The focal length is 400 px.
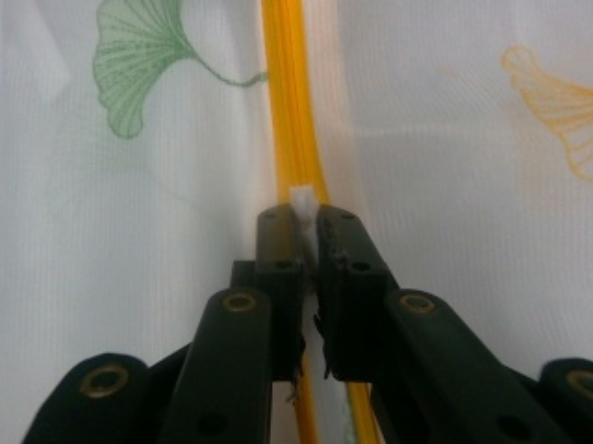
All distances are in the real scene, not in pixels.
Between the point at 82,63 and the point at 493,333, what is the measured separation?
0.159 m

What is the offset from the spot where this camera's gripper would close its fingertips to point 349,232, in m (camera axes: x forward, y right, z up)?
(-0.026, 0.011, 0.004)

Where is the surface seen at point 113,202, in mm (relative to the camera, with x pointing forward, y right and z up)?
(130, -61, 7)

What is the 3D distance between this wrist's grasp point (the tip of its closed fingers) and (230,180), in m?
0.028

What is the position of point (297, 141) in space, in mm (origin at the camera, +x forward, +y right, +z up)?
(115, 0, 23)

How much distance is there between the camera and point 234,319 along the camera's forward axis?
6.4cm

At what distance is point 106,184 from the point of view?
131 millimetres

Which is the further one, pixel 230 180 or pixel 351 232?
pixel 230 180

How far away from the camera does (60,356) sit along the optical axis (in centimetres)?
12.5

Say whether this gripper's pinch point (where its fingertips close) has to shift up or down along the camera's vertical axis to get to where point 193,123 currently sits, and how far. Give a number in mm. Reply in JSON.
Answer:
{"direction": "up", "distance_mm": 39}

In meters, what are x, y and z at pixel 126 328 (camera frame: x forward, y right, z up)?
(0.126, -0.055, -0.035)

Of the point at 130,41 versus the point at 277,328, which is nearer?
the point at 277,328

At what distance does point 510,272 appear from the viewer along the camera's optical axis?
138 mm

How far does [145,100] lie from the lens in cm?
13.0

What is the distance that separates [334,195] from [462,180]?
0.163ft

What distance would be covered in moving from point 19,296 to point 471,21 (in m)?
0.181

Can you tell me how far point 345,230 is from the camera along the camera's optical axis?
0.287 ft

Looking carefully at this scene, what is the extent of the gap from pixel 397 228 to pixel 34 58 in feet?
0.450

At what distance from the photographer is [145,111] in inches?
5.11

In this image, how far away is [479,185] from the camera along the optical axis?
14.2 cm

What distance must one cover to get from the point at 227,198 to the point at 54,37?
0.082 meters

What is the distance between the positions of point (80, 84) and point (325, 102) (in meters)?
0.082

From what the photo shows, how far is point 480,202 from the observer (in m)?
0.140

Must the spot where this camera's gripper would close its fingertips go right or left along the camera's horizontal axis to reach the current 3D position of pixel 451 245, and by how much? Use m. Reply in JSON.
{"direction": "right", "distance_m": 0.052}
